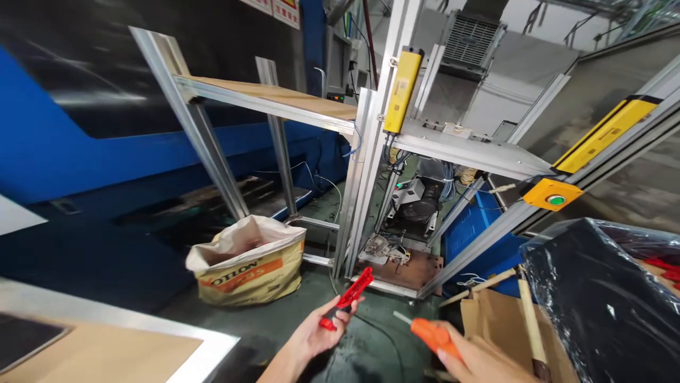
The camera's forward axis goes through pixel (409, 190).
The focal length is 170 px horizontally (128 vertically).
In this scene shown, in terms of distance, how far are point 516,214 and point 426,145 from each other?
361 mm

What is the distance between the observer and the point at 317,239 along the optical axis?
1.509 m

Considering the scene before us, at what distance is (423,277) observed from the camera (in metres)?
1.124

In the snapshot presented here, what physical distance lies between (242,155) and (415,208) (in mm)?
1255

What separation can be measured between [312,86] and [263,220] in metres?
1.011

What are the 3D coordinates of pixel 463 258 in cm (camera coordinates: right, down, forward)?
(21.7, 36.0, 69.5)

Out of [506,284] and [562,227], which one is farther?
[506,284]

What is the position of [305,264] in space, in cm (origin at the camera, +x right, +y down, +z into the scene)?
(-72.6, 68.9, 120.8)

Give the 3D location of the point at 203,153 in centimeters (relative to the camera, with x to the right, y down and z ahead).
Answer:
(-67.0, -15.9, 56.5)

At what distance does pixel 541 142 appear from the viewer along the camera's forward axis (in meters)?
0.968

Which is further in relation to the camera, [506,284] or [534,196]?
[506,284]

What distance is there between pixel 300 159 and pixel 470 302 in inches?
60.81

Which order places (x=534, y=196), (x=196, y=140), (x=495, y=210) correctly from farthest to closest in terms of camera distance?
1. (x=495, y=210)
2. (x=196, y=140)
3. (x=534, y=196)

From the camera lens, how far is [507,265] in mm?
955

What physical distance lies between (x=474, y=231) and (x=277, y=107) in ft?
3.922

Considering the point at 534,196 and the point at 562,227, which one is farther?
the point at 562,227

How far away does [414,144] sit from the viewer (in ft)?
1.337

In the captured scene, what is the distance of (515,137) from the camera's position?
2.443ft

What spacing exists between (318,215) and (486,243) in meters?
1.540

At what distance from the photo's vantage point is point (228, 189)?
700 mm

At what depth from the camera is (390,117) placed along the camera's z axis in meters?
0.355

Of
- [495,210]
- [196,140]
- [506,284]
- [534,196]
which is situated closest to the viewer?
[534,196]

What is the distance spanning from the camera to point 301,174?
1522mm
